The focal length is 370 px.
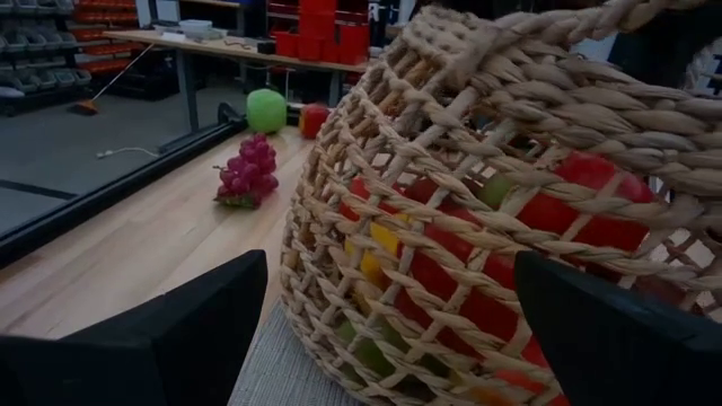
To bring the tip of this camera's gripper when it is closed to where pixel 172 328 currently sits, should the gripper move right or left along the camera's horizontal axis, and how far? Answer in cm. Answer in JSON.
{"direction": "left", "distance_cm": 4.3}

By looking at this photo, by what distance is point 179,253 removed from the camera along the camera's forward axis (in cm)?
35.1

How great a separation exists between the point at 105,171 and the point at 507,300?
276.4 centimetres

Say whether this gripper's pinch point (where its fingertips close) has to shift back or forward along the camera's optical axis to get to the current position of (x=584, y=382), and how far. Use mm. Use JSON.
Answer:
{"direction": "back", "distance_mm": 31}

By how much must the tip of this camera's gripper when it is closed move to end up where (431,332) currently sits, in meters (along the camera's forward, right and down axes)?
(0.042, 0.018, 0.033)

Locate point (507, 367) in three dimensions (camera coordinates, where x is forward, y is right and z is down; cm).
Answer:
(13.7, 5.4, 6.1)

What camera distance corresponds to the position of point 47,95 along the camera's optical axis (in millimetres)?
3297

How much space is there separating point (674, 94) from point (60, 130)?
3746 mm

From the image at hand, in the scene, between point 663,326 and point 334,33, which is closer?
point 663,326

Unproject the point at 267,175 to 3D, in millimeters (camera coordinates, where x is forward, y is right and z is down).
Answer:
(468, -123, -40)

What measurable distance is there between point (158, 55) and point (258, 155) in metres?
4.176

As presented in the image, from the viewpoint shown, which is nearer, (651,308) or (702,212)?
(651,308)

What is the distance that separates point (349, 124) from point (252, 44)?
233.5 cm

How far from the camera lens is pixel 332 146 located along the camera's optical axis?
0.193 meters

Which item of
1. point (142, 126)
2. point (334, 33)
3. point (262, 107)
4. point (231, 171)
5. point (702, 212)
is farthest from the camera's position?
point (142, 126)

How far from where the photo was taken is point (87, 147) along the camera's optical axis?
2613 millimetres

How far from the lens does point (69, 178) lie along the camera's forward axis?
2.181 metres

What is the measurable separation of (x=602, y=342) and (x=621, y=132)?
8.6cm

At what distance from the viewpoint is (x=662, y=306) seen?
0.070 metres

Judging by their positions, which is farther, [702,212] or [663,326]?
[702,212]

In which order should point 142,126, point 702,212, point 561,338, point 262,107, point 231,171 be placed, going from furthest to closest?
1. point 142,126
2. point 262,107
3. point 231,171
4. point 702,212
5. point 561,338

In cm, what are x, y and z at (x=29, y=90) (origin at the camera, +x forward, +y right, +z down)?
(319.1, -294.8, -102.1)

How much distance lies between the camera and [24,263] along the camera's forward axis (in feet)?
1.048

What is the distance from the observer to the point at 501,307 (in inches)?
5.43

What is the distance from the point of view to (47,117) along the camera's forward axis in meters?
3.116

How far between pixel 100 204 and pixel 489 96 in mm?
432

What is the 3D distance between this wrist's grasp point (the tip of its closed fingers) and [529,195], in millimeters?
61
